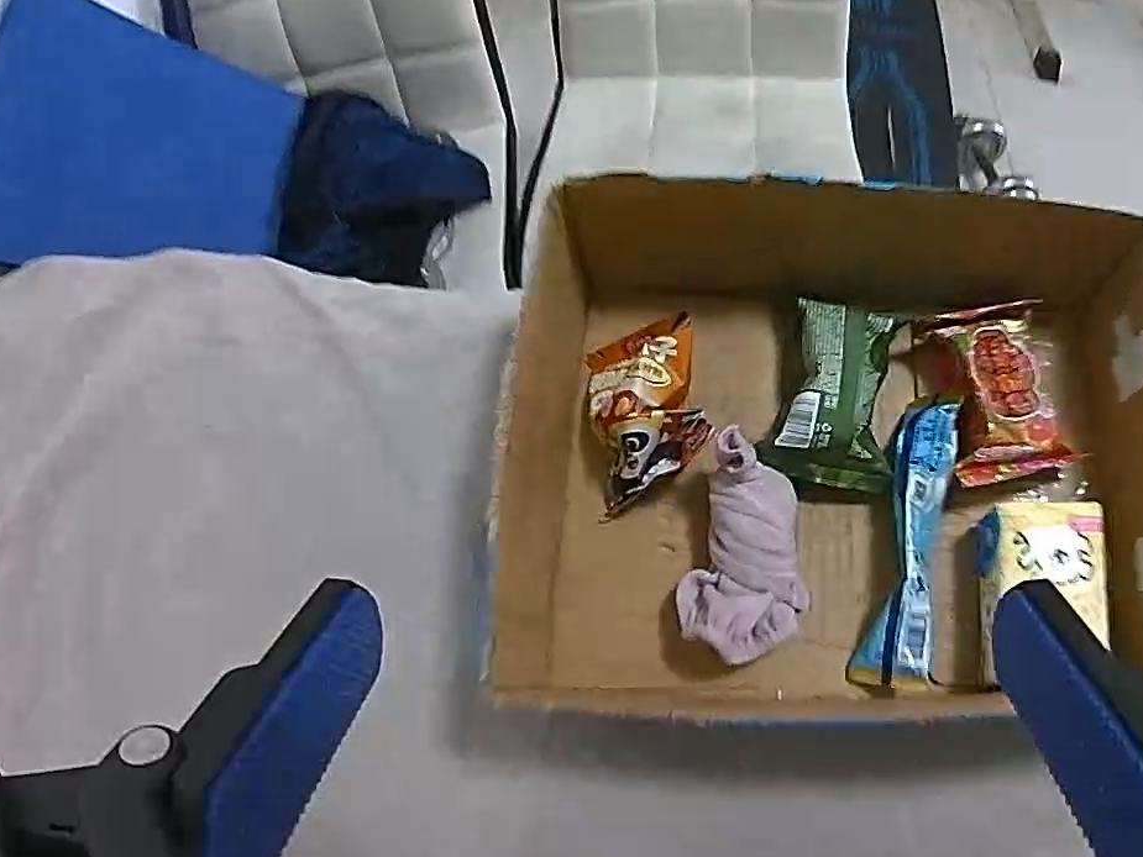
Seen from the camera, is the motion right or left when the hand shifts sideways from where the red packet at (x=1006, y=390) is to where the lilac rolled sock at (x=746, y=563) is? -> left
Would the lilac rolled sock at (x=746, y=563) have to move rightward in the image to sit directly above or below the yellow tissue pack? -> yes
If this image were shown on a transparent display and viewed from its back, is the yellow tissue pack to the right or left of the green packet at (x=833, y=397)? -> left
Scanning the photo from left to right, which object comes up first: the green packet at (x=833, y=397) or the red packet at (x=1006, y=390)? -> the green packet
